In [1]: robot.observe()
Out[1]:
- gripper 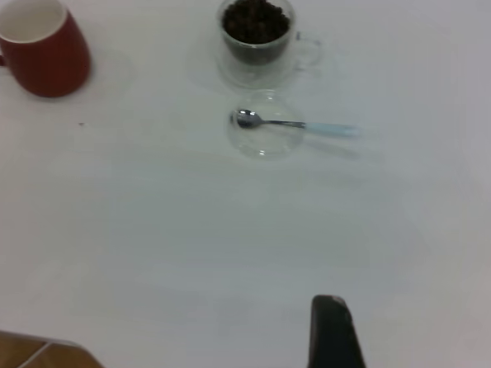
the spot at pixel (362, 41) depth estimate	0.639 metres.
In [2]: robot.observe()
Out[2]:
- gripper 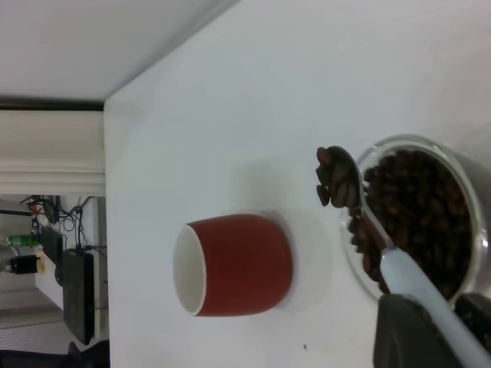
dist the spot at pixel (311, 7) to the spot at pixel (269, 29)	0.063 metres.
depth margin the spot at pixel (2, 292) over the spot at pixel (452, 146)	2.552 metres.
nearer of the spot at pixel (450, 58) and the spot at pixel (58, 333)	The spot at pixel (450, 58).
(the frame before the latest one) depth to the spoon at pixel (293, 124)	0.576 metres.
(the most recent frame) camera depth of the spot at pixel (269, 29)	0.470 metres.
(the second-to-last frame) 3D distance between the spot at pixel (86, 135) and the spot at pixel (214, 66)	0.176 metres.
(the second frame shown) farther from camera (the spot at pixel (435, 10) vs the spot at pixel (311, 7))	The spot at pixel (311, 7).
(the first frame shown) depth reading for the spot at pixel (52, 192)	0.535 metres.
